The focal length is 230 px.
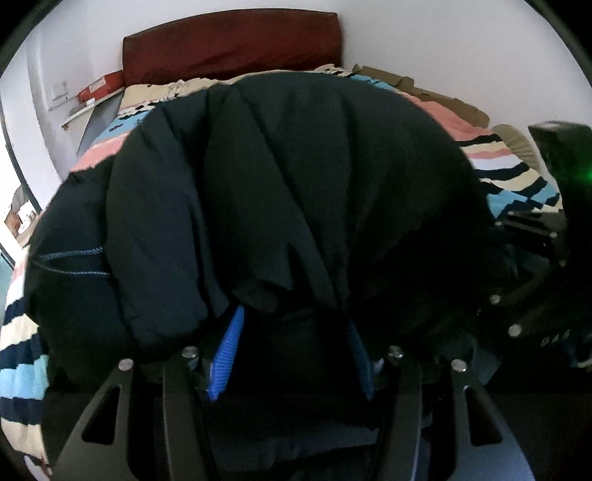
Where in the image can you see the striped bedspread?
(22,374)

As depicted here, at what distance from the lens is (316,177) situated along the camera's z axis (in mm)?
109

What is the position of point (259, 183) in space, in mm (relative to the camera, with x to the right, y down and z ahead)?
(-16, -32, 106)

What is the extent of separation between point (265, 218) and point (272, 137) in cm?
4.3

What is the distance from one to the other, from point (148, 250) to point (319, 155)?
0.318 feet

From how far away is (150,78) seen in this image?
0.867 meters

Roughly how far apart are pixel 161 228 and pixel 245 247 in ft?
0.145

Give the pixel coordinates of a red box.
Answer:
[100,87]

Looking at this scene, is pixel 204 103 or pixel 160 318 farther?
pixel 204 103

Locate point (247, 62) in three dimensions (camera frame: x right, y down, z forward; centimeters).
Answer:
(-28.3, -116.7, 104.1)

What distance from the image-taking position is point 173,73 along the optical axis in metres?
0.911

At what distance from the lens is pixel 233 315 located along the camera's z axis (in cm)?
10.3

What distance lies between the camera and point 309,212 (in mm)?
111

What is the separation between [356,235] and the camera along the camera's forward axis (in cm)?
11.3

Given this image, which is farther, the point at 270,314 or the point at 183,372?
the point at 270,314

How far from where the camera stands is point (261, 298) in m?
0.112

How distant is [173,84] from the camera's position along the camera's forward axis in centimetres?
93.2

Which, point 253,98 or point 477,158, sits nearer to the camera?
point 253,98

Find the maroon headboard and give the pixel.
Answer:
(233, 41)

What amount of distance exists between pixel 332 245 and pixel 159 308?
0.298 ft
